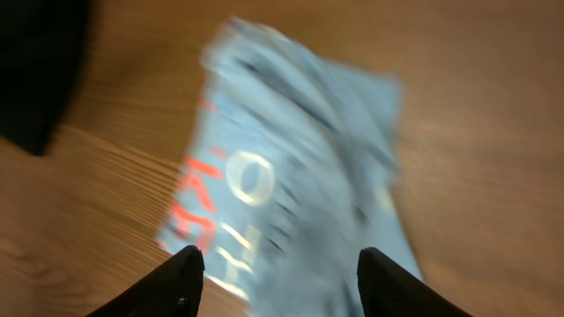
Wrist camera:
If I wanted my jaws lined up with the cloth located at x=283, y=207, how far would I slide sideways? Answer: Right 2 mm
If I wanted my jaws lined up with the black garment located at x=44, y=25, how far would I slide sideways? Answer: Left 286 mm
find the forward offset of the cloth located at x=283, y=207 from the fingertips along the gripper's axis Answer: Roughly 110 mm
What's the camera depth reading for the black garment located at x=44, y=25? Answer: Roughly 342 mm
